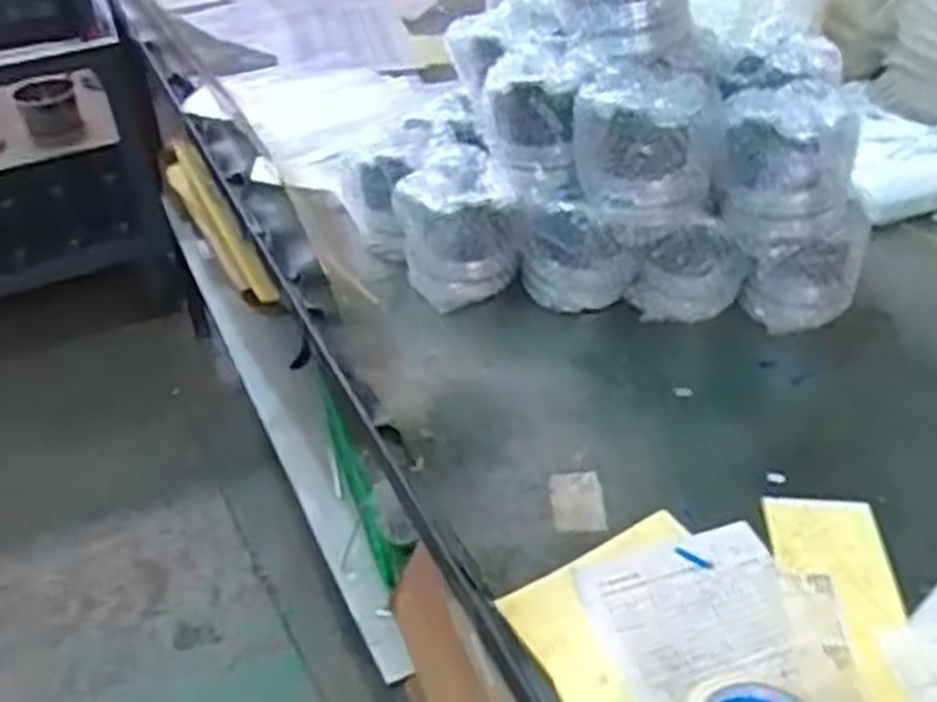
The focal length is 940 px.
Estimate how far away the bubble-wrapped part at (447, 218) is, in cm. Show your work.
Edges: (454, 143), (454, 311)
True span ≈ 16.6 cm
Span in pixels = 311 - 143 = 168 px
Distance from the camera = focal length * true span / span in pixels = 940 * 16.6 / 168 = 92.9 cm
